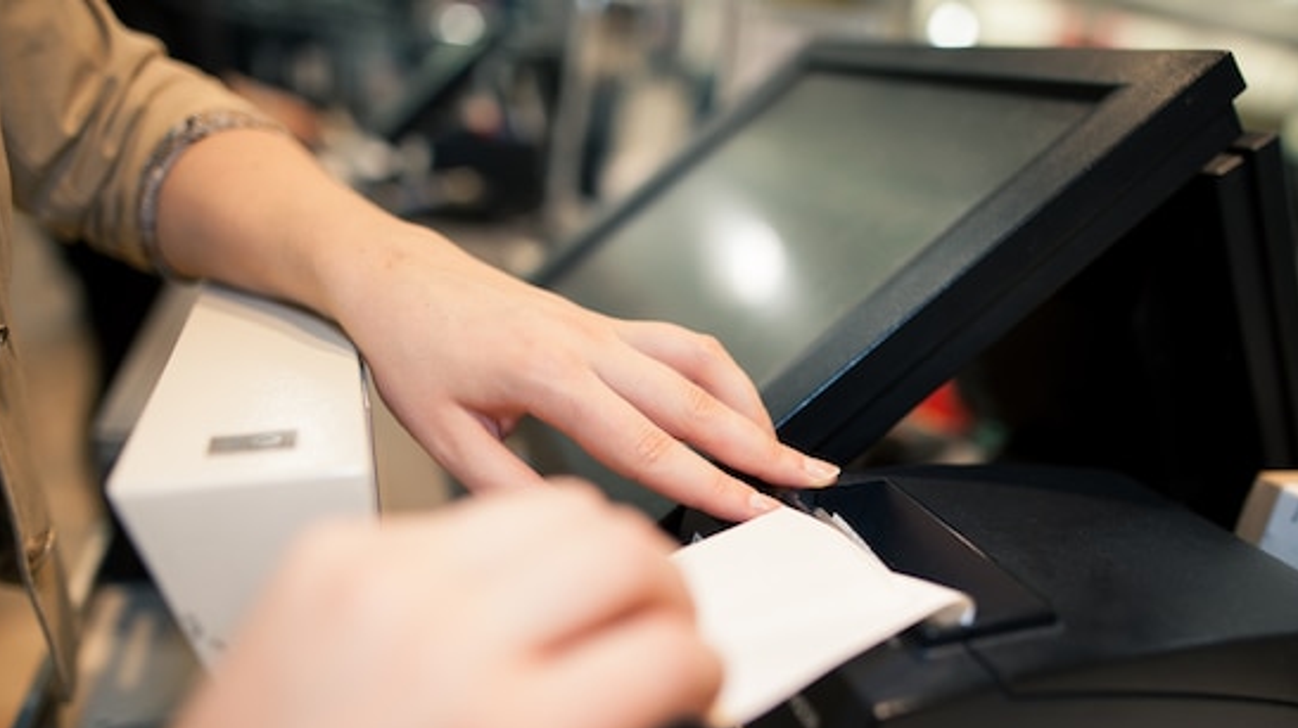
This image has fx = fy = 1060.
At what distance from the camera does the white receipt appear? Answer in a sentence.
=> Looking through the camera, the white receipt is about 330 mm away.
